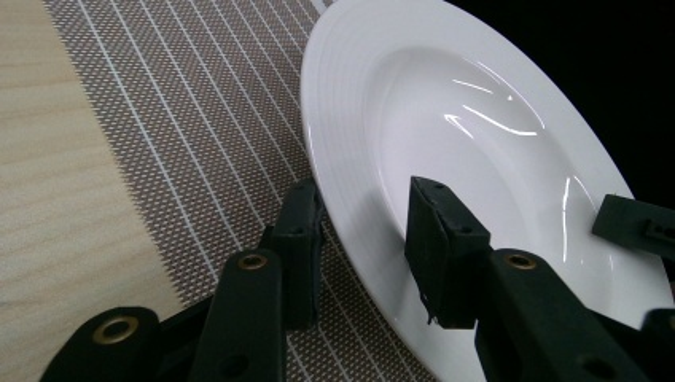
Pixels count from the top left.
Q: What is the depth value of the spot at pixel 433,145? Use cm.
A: approx. 18.5 cm
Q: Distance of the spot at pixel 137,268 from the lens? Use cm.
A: approx. 11.1 cm
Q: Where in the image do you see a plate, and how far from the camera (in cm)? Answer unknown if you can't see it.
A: 478,102, 20.6 cm
